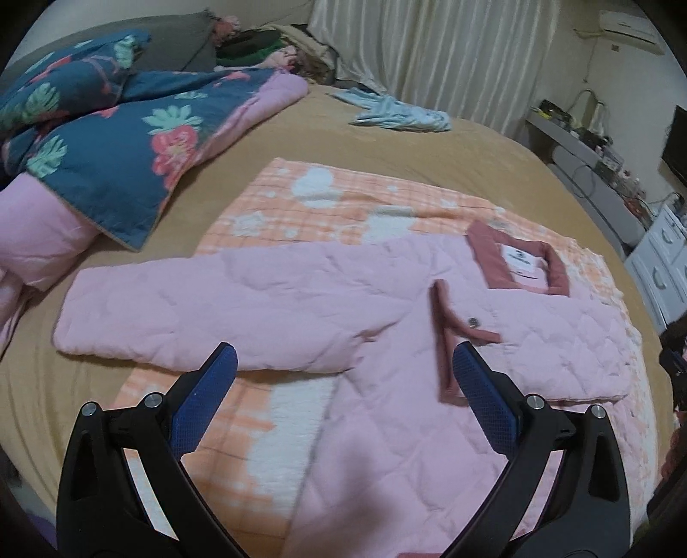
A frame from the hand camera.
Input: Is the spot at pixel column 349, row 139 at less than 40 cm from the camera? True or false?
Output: false
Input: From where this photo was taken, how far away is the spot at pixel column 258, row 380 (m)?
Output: approximately 0.246 m
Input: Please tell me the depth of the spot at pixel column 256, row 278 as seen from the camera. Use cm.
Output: approximately 30.4 cm
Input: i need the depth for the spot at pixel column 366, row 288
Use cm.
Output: approximately 31.1 cm
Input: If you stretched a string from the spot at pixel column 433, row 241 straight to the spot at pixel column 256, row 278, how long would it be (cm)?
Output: approximately 26.7 cm
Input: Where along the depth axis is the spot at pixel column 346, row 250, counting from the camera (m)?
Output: approximately 0.346 m
